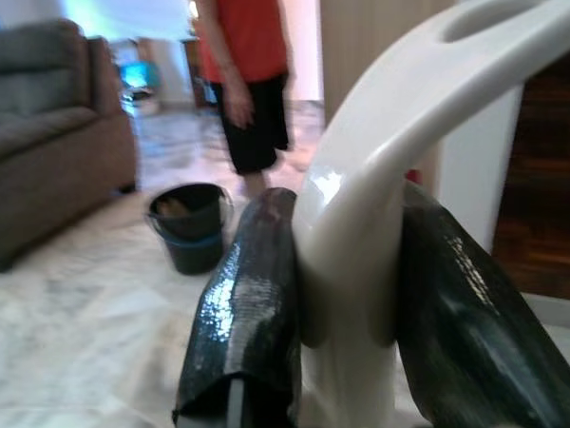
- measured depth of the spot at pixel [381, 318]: 0.075 metres
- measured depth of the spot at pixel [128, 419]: 0.963 metres
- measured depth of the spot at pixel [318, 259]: 0.065 metres
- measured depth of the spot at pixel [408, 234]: 0.068 metres
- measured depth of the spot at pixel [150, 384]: 1.035 metres
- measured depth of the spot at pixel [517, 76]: 0.086 metres
